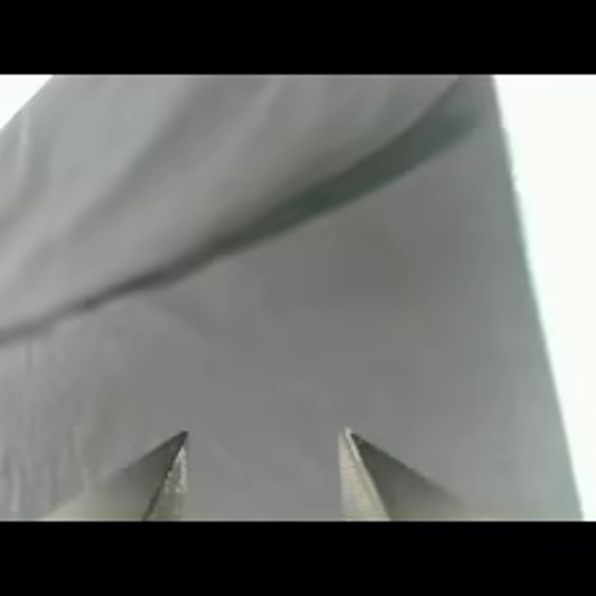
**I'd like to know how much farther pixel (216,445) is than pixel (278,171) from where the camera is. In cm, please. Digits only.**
6.9

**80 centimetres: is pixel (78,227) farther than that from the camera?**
No.

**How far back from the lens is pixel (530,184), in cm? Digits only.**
22.1

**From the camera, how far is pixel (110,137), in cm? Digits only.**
36.8

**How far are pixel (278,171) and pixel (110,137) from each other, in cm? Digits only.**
13.1

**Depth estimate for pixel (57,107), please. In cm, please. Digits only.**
39.6

